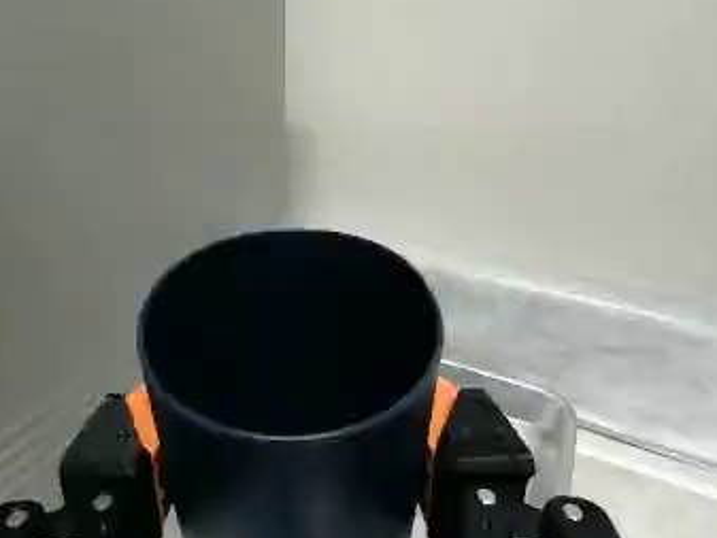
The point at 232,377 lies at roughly 17.0 centimeters from the camera.
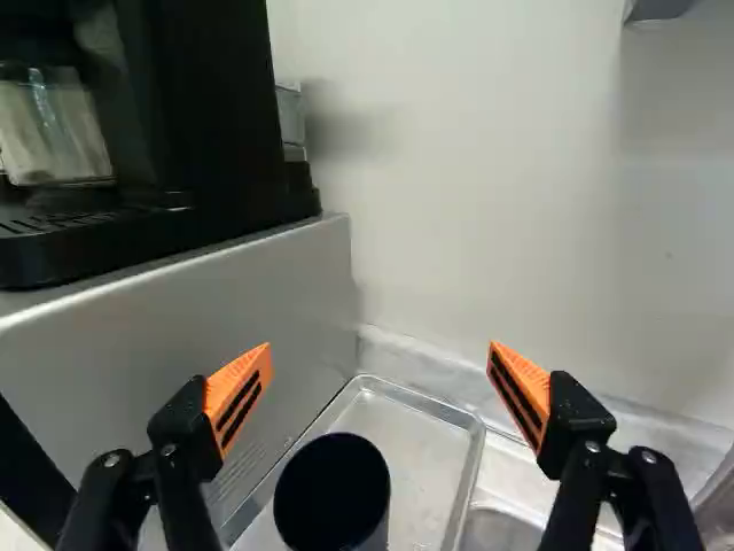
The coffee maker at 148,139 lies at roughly 21.5 centimeters from the camera.
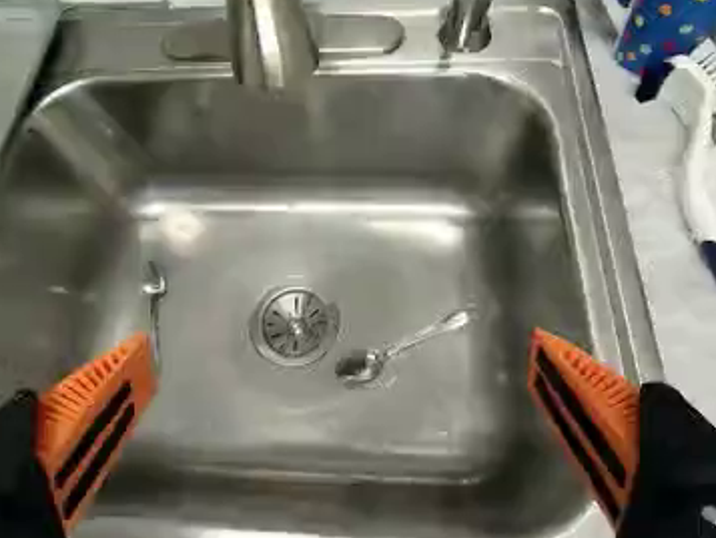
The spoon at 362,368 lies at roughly 58.8 centimeters from the camera.
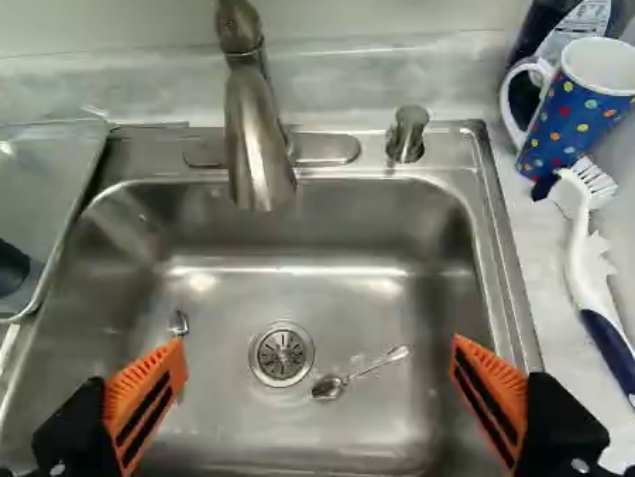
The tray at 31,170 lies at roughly 52.9 centimeters from the camera.
